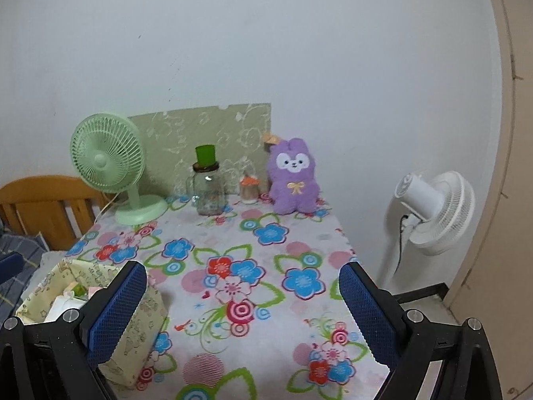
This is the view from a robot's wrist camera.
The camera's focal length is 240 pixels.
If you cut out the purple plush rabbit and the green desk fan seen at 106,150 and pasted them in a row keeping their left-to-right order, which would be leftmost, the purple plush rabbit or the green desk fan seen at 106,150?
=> The green desk fan.
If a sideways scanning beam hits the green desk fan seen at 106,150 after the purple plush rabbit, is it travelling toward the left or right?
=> Left.
